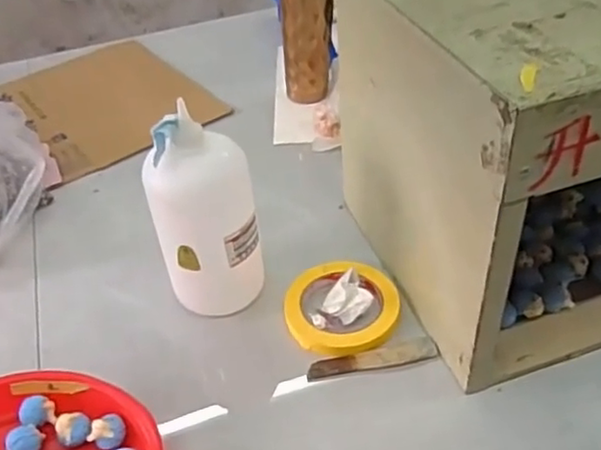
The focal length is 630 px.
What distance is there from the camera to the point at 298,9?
31.48 inches

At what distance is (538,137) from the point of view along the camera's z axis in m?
0.381

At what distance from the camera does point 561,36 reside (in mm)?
418

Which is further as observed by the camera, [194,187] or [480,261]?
[194,187]

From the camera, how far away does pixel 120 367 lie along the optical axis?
1.890ft

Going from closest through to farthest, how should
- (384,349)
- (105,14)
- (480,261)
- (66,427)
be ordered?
1. (480,261)
2. (66,427)
3. (384,349)
4. (105,14)

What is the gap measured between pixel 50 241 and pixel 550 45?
0.574 meters

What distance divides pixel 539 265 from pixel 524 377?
0.120 m

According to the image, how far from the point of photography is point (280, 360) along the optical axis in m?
0.579

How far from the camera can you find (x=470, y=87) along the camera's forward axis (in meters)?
0.399

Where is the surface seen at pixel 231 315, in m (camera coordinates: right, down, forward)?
(-0.068, 0.090, 0.625)

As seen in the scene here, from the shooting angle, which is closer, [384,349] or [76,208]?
[384,349]

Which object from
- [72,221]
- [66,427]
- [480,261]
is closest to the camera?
[480,261]

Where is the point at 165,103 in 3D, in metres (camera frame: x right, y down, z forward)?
(-0.194, -0.174, 0.914)

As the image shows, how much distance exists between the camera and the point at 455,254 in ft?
1.616

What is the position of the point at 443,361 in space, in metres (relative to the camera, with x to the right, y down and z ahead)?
(0.127, 0.123, 0.565)

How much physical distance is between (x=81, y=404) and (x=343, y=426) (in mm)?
226

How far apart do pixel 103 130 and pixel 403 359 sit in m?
0.547

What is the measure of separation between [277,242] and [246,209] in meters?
0.121

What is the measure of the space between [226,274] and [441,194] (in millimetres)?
212

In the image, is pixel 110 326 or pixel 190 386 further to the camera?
pixel 110 326

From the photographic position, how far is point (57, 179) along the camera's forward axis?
0.815 metres

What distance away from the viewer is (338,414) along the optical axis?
0.532 meters
